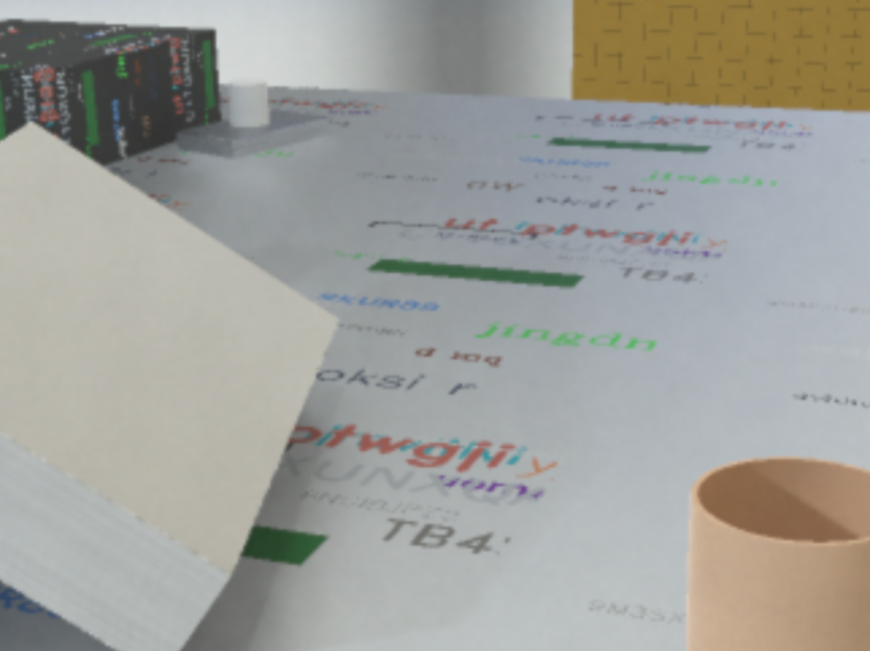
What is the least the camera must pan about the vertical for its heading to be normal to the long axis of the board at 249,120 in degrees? roughly 51 degrees
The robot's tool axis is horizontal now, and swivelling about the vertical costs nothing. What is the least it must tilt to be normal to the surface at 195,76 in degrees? roughly 0 degrees
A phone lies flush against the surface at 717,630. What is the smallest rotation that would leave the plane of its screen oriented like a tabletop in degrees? roughly 89 degrees
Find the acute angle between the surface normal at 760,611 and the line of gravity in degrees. roughly 89 degrees
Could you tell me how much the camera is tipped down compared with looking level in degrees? roughly 18 degrees
